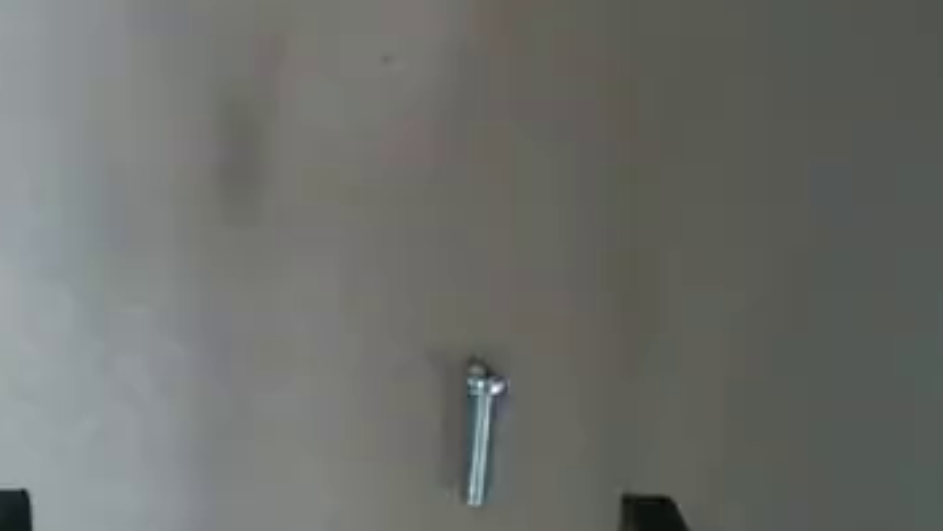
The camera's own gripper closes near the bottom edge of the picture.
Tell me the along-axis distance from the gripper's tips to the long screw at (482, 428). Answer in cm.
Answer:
Around 7.4 cm.
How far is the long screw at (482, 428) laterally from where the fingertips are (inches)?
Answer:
1.1 in to the right.
